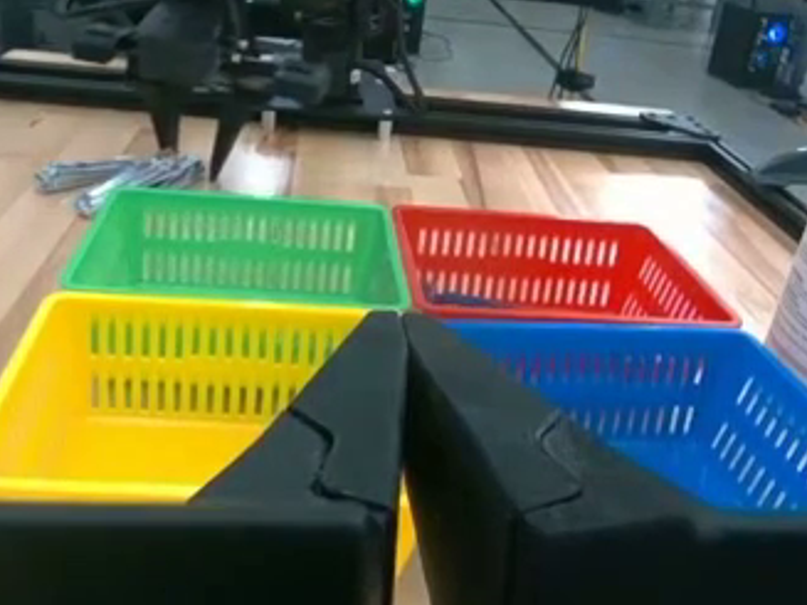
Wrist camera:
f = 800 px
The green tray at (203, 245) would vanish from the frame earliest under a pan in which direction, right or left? Right
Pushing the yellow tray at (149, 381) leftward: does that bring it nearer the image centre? No
